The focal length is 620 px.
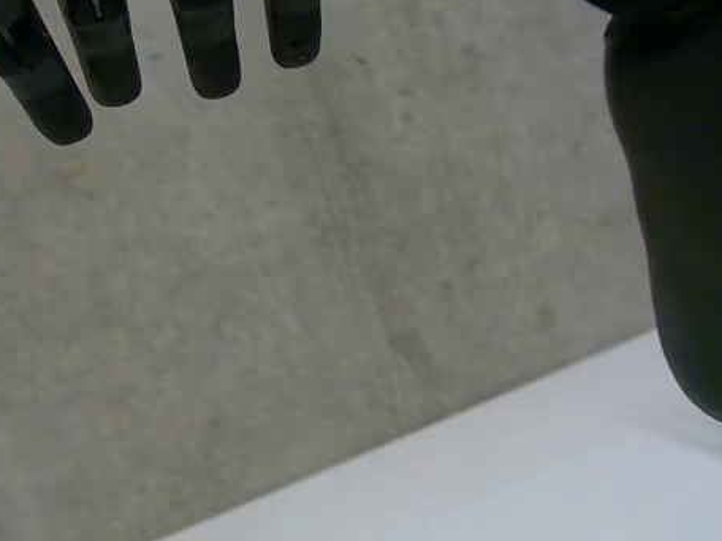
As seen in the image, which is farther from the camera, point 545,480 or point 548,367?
point 548,367

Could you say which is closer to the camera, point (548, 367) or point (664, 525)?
point (664, 525)

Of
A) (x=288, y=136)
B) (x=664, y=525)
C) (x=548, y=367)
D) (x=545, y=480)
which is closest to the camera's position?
(x=664, y=525)

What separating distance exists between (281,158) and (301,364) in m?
0.229

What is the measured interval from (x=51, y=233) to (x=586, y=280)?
62.6 centimetres

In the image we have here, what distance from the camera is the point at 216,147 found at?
0.652 m

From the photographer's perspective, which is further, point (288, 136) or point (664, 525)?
point (288, 136)

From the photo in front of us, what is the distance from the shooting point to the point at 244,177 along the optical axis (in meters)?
0.664

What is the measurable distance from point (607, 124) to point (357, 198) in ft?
1.090

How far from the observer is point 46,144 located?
602 millimetres

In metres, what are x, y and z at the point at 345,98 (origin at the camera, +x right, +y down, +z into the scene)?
(-0.018, -0.188, 0.691)

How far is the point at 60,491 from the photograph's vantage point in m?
0.627

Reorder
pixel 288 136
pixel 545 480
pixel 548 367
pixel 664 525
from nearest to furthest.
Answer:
1. pixel 664 525
2. pixel 545 480
3. pixel 288 136
4. pixel 548 367

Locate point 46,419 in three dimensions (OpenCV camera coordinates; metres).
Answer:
(-0.329, 0.157, 0.618)

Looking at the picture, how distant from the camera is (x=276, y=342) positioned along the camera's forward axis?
68.6cm

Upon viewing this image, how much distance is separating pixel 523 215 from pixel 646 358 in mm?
221

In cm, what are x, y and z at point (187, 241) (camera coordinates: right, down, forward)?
(-18.5, -3.1, 65.0)

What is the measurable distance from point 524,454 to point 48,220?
0.533m

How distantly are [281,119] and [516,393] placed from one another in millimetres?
426

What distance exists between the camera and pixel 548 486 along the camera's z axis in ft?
1.840

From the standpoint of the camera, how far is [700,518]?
1.561ft

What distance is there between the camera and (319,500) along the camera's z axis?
25.50 inches

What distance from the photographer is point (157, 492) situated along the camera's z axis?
0.657 m
